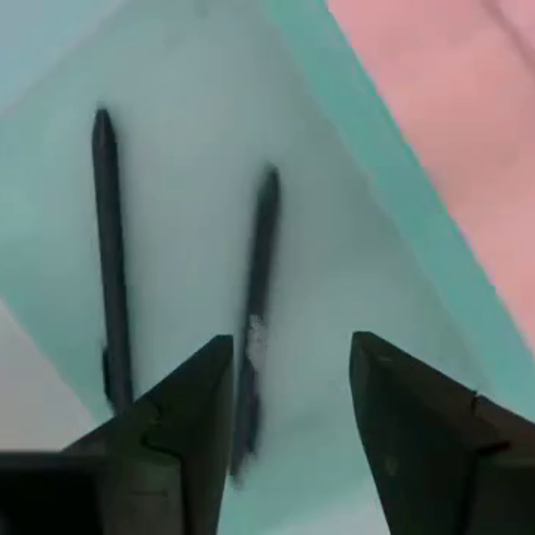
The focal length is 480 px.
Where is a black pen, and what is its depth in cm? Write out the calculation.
Position in the image: (248, 416)
Opposite edges: (244, 462), (269, 168)
Size in the image = √((269 − 244)² + (462 − 168)²) = 295 px
Real size ≈ 13.5 cm
Depth = focal length × real size ÷ size in the image = 480 × 13.5 ÷ 295 = 22.0 cm
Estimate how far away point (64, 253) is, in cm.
21.1
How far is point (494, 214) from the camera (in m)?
0.18
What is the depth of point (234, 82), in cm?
18.5
